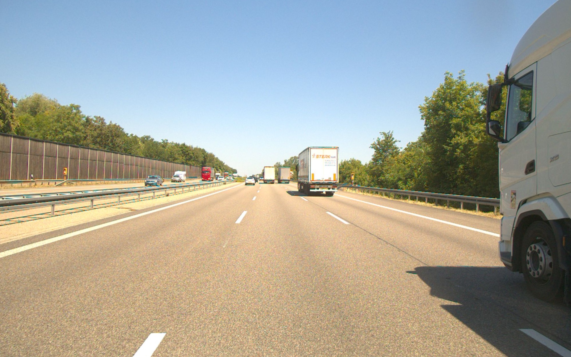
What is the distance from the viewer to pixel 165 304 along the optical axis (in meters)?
6.01

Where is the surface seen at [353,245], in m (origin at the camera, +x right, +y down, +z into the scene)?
(1.54, 1.44, 11.28)

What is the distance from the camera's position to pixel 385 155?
6210cm

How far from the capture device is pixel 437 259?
9.45 metres

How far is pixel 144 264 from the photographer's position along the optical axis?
8.68m

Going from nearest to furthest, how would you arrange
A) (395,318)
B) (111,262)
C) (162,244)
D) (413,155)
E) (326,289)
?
(395,318) < (326,289) < (111,262) < (162,244) < (413,155)

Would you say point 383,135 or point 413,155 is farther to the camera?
point 383,135

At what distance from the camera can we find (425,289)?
6909 mm

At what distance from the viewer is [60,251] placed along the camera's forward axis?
9.97m

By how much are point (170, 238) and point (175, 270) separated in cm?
425

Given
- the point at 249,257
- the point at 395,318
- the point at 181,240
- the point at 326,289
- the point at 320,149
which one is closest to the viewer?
the point at 395,318

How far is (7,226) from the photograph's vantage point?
14.1m

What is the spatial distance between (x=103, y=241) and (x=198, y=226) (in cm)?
418

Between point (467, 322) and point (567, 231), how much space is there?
1728mm

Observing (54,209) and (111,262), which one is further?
(54,209)

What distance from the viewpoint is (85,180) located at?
7030 centimetres

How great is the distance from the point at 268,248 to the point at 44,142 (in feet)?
194

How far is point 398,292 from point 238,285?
7.21 feet

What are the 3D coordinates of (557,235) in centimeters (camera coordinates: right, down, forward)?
(333, 67, 611)

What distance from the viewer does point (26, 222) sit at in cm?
1545

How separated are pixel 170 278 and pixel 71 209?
1535cm

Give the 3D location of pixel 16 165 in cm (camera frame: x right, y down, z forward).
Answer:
(-2968, -136, 5517)

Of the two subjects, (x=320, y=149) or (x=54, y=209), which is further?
(x=320, y=149)
